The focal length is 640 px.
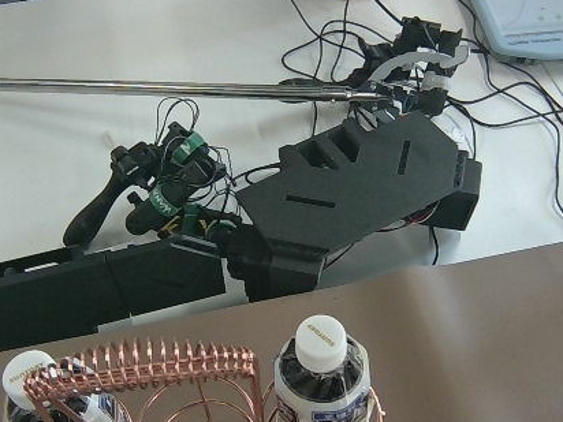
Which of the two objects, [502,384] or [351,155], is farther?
[351,155]

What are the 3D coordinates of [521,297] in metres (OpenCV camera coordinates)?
(0.235, 0.085, 0.623)

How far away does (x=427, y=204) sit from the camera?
0.654m

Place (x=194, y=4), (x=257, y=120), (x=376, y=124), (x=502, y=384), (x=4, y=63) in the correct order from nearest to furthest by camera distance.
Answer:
(x=502, y=384) → (x=376, y=124) → (x=257, y=120) → (x=4, y=63) → (x=194, y=4)

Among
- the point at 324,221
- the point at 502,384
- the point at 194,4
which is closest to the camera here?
the point at 502,384

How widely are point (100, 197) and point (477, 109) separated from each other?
53.7cm

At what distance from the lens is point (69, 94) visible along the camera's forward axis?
925 millimetres

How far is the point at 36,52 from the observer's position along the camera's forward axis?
38.37 inches

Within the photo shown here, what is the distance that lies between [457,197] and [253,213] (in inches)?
8.91

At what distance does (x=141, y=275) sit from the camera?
623mm

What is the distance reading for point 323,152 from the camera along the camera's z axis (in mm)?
700

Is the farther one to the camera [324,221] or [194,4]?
[194,4]

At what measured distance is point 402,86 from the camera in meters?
0.870

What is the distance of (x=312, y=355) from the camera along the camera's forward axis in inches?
14.39

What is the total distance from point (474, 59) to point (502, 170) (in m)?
0.212

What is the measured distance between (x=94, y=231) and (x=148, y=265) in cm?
16.8

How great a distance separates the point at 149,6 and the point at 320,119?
37.0 cm

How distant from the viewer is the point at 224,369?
255 mm

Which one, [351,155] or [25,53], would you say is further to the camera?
[25,53]

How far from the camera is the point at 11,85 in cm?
88.7

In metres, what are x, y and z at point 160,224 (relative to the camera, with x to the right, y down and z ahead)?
(-0.140, 0.016, 0.733)

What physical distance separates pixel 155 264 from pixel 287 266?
0.423ft

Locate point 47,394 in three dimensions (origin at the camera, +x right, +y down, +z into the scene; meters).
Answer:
(-0.094, 0.073, 0.253)
